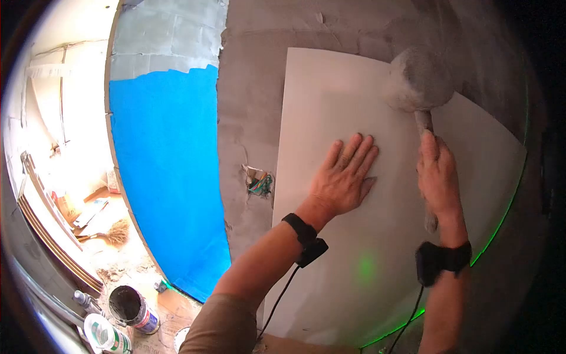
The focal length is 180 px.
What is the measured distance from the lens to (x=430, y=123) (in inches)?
7.19

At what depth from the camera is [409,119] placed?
0.863 feet

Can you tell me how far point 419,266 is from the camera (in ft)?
0.597

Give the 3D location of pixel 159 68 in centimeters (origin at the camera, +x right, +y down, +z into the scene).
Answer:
(-66.8, -59.6, 74.3)

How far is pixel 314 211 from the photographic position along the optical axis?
33.4 cm

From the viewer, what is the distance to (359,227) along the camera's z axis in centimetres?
38.6

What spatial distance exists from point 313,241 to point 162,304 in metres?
1.521

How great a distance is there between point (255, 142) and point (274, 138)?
4.4 centimetres

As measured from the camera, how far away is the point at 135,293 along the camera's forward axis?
792 millimetres

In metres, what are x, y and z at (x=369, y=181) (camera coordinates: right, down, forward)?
(0.183, 0.016, 0.325)

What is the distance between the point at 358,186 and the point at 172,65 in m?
1.145

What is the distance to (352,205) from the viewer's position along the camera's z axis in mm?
331

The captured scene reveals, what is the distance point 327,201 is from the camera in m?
0.332

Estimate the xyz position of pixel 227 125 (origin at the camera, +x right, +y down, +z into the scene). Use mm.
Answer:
(-114, -111, 400)

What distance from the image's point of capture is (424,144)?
0.187m

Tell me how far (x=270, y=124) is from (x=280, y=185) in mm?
132
